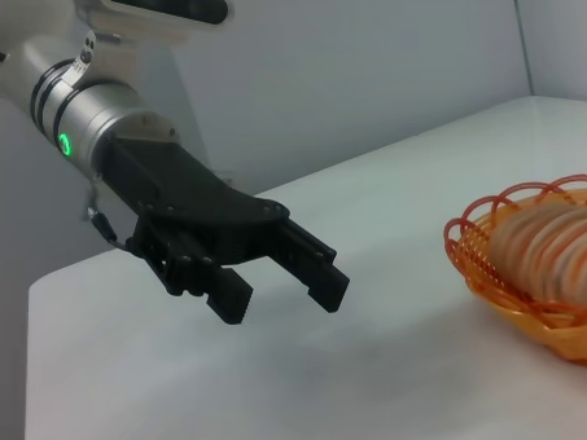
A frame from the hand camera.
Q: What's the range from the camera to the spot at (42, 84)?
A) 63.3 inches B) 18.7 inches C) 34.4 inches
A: B
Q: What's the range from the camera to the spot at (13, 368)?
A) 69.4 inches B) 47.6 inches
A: B
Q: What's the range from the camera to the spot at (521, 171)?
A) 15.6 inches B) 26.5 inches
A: B
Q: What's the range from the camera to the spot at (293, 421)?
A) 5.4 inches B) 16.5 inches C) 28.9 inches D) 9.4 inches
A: B
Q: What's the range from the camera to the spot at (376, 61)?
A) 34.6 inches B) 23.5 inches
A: A
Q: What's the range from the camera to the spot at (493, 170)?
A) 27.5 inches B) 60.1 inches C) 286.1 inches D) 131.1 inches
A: A
